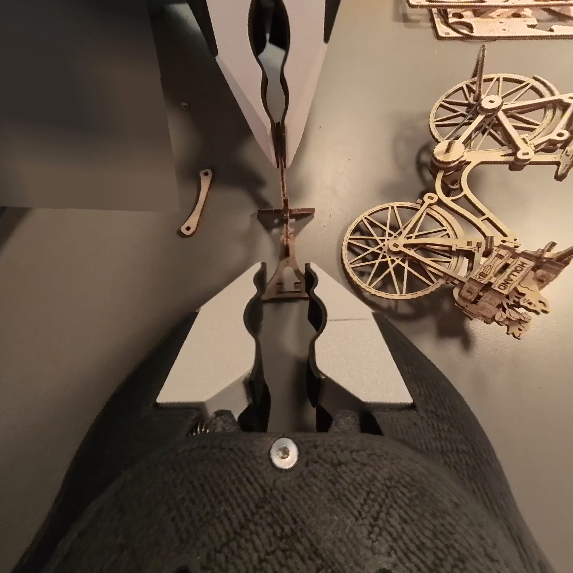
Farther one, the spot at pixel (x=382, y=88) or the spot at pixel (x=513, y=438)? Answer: The spot at pixel (x=382, y=88)
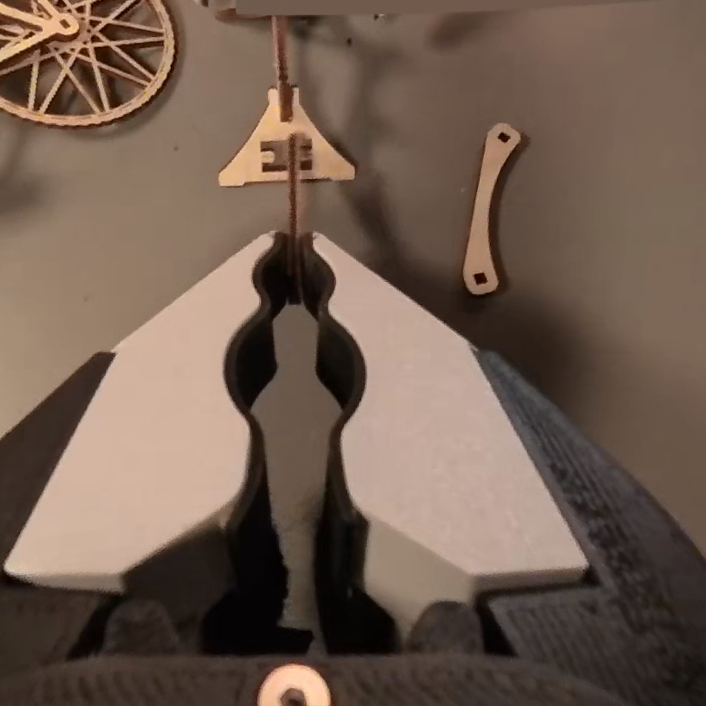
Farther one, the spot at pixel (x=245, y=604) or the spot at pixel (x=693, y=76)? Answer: The spot at pixel (x=693, y=76)
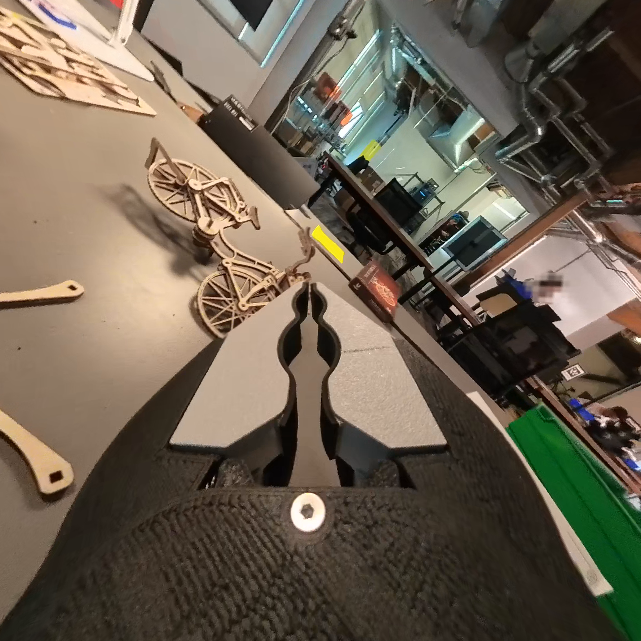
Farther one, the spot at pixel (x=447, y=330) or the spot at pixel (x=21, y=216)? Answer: The spot at pixel (x=447, y=330)
